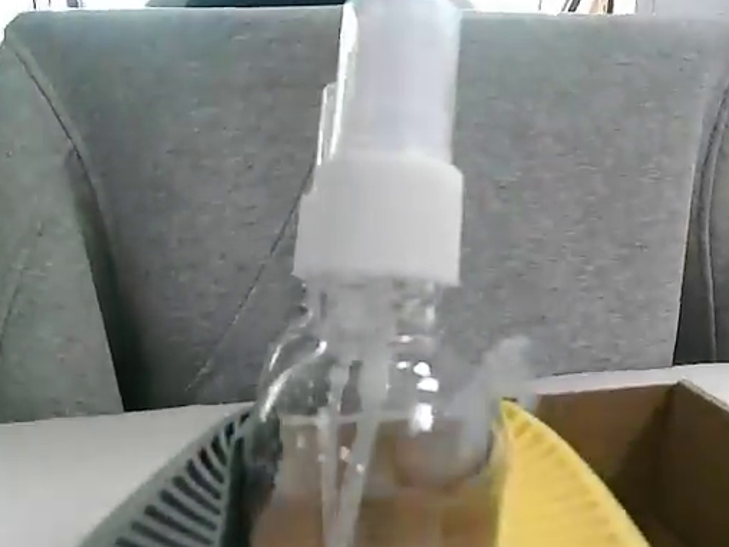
[request] How far into the scene is the surface at x=472, y=236, counting from the camera (centimetres)? Roughly is fine.
[reply] 32
[request] How far into the scene is the surface at x=220, y=161, counting from the camera (centimetres)? Roughly is fine.
[reply] 31
[request] How far into the scene is the surface at x=689, y=442, counting from the camera (centimetres)? Roughly is fine.
[reply] 21
[request] How far into the scene is the surface at x=556, y=59, counting from the camera (centimetres)? Roughly is fine.
[reply] 31
[request] How far into the scene is the surface at x=713, y=318, counting from the camera (centimetres)? Roughly is fine.
[reply] 39
[request] How far into the scene is the surface at x=556, y=104, counting from the camera (centimetres)? Roughly is fine.
[reply] 32
[request] Is the surface at x=507, y=55 nearer than 20 centimetres to the camera or not? Write 1 for yes and 0 for no.
[reply] 0
